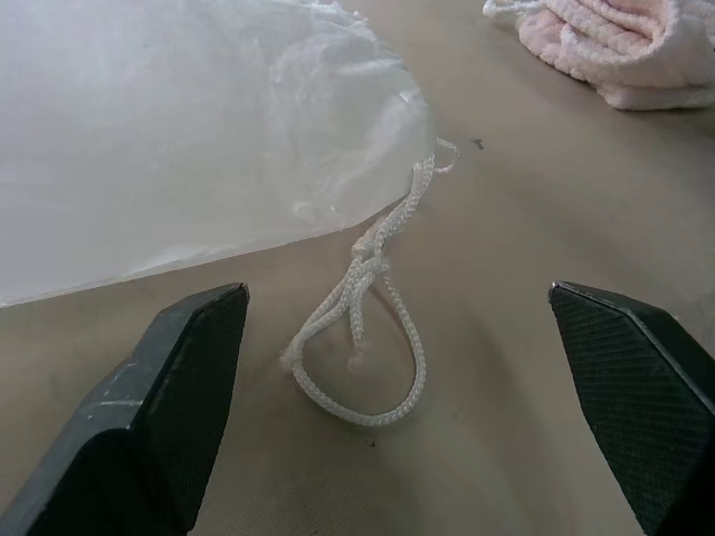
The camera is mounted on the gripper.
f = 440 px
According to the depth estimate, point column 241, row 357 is 11.1 centimetres from the camera.
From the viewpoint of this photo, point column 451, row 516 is 9.7 centimetres away.
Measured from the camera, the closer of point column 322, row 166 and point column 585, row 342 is point column 585, row 342.
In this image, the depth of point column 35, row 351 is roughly 9.8 centimetres.
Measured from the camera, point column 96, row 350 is 10.1 centimetres away.
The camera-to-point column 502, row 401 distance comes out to 11.7 centimetres.
